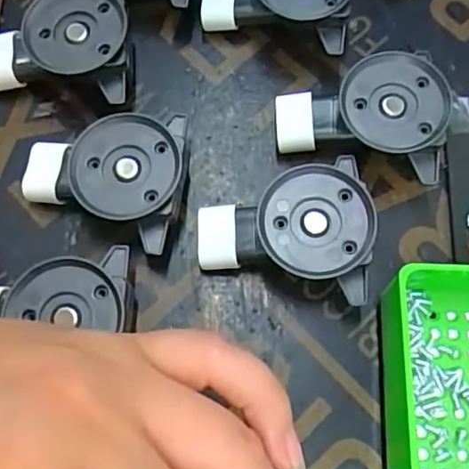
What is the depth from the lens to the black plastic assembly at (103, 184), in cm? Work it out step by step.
Edge pixels: (21, 184), (185, 184)
Physical size parallel to the image plane ≈ 6.5 cm
Apparent size = 185 - 21 = 164 px
Focal length ≈ 570 px
Distance from the camera = focal length × physical size / apparent size = 570 × 6.5 / 164 = 22.6 cm
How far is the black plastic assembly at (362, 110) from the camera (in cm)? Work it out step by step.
Edge pixels: (274, 118), (451, 118)
Physical size parallel to the image plane ≈ 7.3 cm
Apparent size = 451 - 274 = 177 px
Distance from the camera = focal length × physical size / apparent size = 570 × 7.3 / 177 = 23.5 cm
